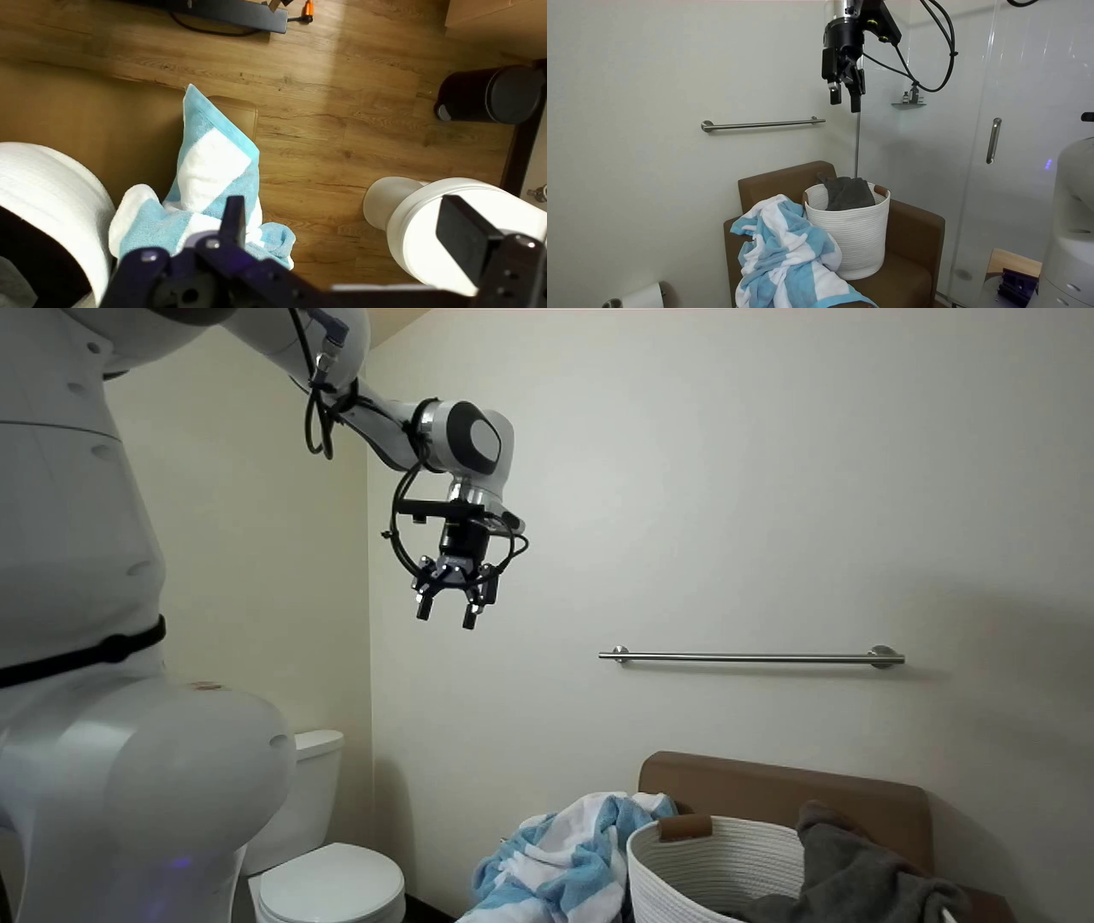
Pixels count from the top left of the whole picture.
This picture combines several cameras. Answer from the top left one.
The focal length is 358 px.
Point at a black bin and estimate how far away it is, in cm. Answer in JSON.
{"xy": [490, 95], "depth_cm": 120.4}
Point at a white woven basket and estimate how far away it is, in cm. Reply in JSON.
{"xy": [67, 195], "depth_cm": 61.7}
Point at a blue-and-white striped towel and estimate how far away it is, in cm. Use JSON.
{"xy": [216, 161], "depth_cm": 63.8}
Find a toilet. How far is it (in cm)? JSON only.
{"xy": [416, 234], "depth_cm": 105.7}
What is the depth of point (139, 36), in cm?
117.2
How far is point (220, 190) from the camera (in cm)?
64.8
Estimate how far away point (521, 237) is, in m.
0.121
